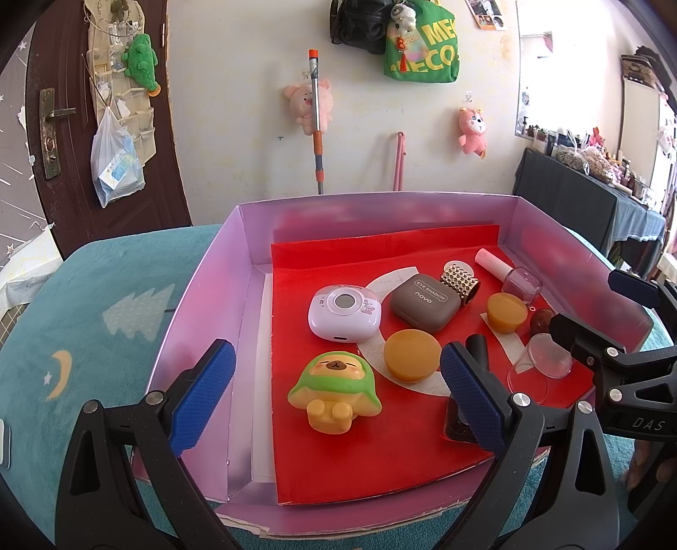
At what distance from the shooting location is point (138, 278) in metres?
0.24

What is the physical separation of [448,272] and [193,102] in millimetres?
1251

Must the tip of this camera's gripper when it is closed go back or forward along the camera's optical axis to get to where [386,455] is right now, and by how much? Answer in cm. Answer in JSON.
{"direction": "back", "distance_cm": 1.8}

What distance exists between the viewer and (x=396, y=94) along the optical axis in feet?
3.05

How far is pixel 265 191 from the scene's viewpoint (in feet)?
3.87

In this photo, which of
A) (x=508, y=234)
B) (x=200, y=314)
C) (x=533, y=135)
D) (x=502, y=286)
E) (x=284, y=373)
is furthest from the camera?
(x=533, y=135)

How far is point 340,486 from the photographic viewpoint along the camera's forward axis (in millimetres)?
98

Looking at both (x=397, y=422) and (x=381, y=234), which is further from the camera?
(x=381, y=234)

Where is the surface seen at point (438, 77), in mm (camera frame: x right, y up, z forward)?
(414, 778, 784)

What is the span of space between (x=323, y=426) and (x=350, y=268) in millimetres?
157

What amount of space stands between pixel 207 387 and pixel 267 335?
0.344 feet

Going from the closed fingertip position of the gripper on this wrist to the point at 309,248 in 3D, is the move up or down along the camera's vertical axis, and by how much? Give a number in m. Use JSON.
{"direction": "up", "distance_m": 0.055}

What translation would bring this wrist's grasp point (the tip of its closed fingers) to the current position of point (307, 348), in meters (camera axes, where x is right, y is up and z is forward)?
(-0.019, -0.020, 0.045)

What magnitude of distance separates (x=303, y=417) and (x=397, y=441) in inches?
2.16

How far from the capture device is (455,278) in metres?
0.20

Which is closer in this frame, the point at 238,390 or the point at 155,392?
the point at 155,392

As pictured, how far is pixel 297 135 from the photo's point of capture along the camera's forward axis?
3.376ft

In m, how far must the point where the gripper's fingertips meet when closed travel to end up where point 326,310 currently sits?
0.05

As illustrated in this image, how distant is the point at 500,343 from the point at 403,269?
114 mm

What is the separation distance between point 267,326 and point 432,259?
0.17 metres

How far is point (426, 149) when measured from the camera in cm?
108.6

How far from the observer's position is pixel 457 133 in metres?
1.04

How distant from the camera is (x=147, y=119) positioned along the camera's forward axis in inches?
26.29

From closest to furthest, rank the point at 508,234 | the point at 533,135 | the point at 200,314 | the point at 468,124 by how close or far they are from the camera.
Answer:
the point at 200,314 → the point at 508,234 → the point at 468,124 → the point at 533,135

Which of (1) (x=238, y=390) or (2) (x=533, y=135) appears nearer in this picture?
(1) (x=238, y=390)

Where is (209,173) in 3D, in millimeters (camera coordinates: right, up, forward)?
(-608, 465, 1089)

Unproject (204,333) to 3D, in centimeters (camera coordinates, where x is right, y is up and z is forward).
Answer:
(-7.5, -3.6, 13.2)
